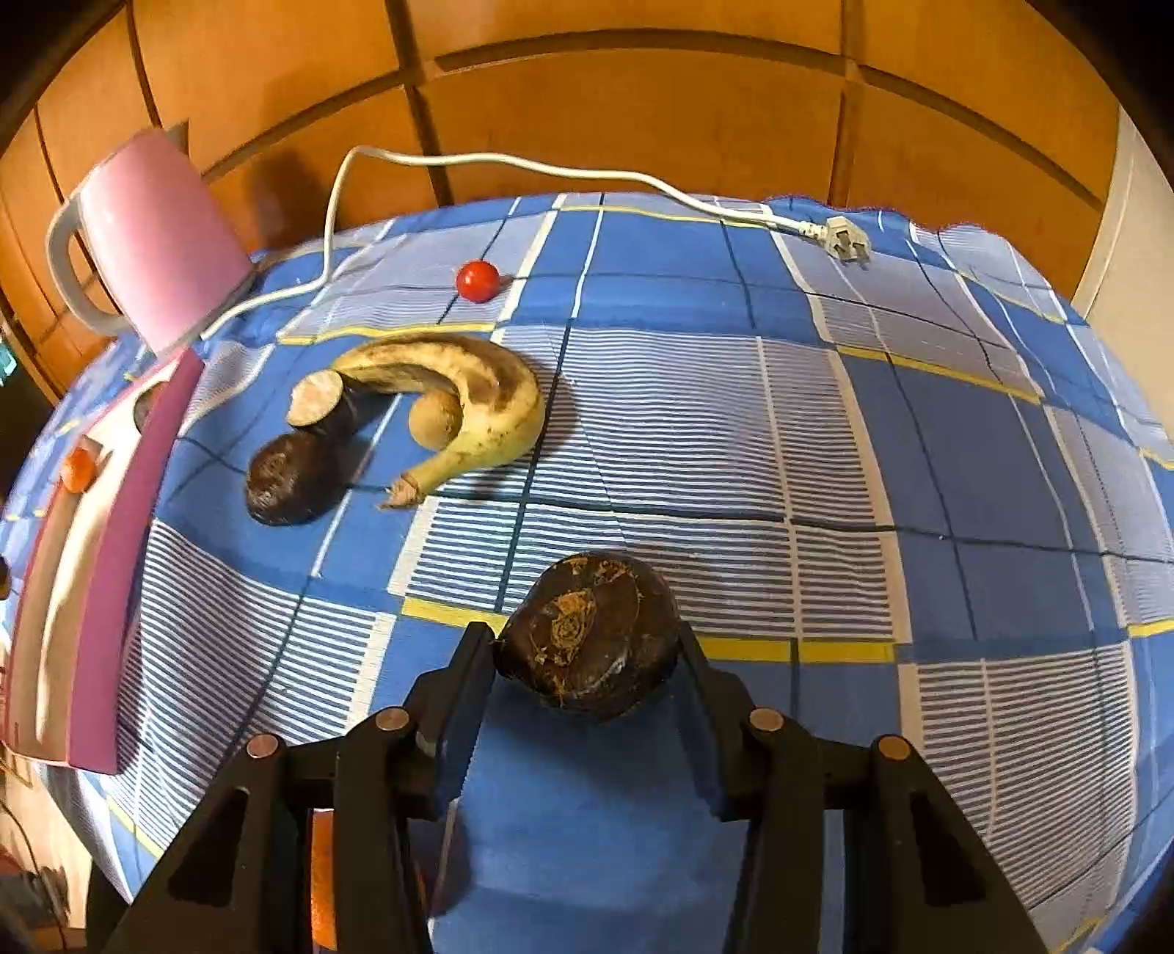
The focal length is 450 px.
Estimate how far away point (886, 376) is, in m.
0.181
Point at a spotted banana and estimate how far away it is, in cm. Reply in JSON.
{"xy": [470, 397], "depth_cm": 16.2}
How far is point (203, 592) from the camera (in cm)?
13.5
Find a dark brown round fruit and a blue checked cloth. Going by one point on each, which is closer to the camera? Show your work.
Dark brown round fruit: at (588, 632), depth ≈ 10.2 cm
Blue checked cloth: at (808, 441), depth ≈ 16.5 cm
Comparison: 10.2 < 16.5
Closer to the camera: dark brown round fruit
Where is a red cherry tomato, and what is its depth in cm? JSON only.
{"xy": [478, 281], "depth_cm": 23.0}
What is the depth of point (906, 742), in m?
0.061
